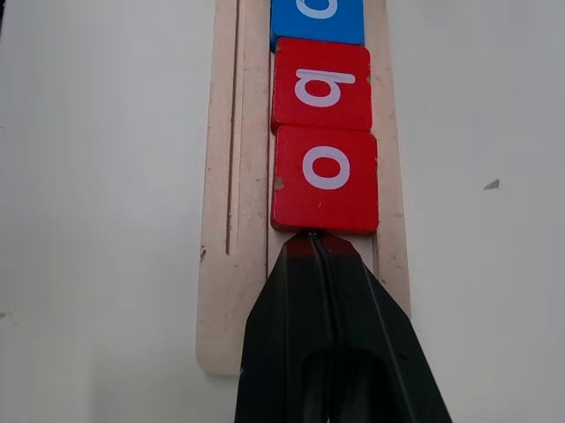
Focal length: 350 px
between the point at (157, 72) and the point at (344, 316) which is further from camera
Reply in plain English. For the point at (157, 72) versus the point at (344, 316), the deeper object is the point at (157, 72).
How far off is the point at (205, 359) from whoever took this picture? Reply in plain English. The camera sees the point at (205, 359) at a depth of 0.09 m.
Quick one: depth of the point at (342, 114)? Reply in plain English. The range from the camera to the point at (342, 114) is 0.10 m.
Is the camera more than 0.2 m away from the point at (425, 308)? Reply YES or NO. NO
